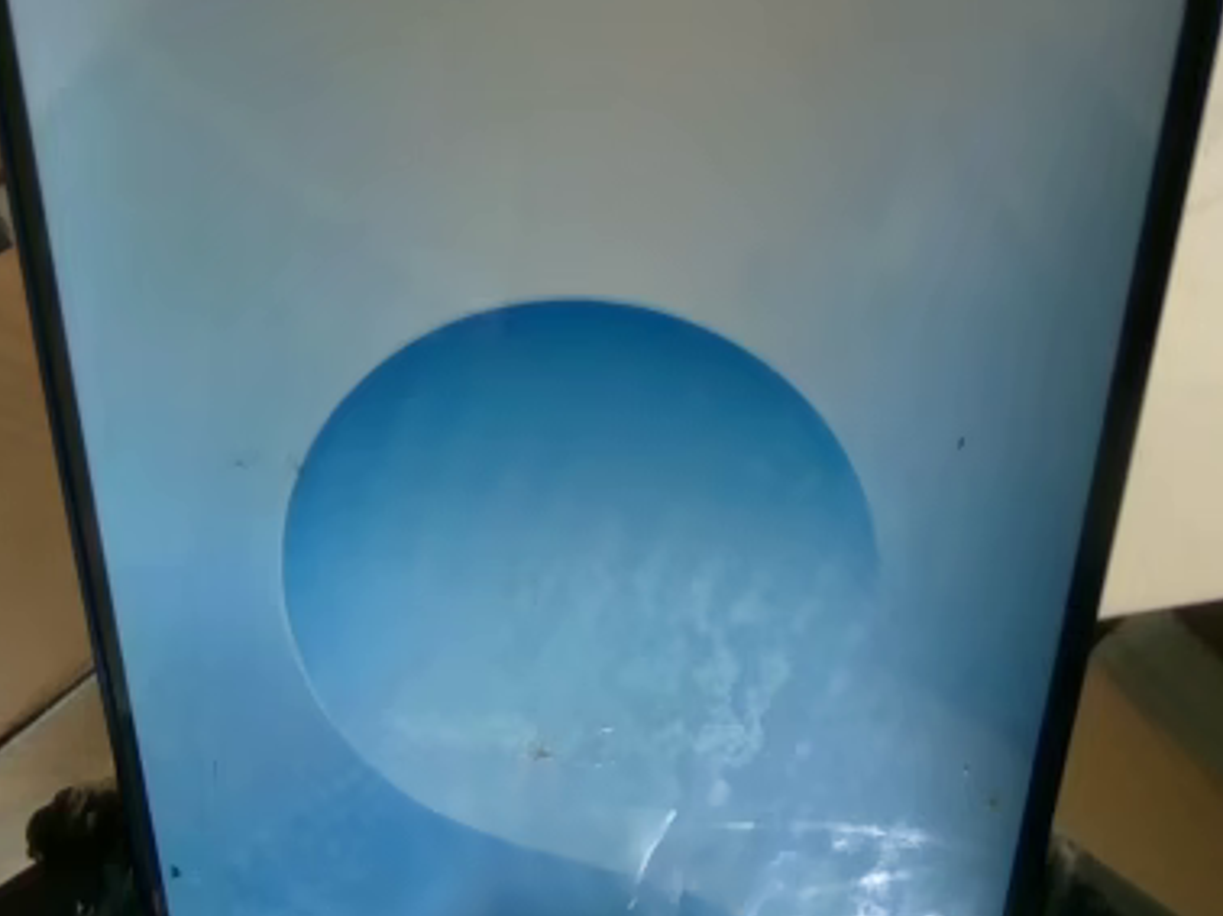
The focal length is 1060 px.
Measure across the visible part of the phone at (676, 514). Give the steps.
True span ≈ 6.9 cm
Endpoints: (72, 514), (1111, 514)
Apparent span = 1111 - 72 = 1039 px
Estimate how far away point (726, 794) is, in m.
0.077
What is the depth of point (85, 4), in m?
0.058
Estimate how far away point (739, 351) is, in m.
0.065
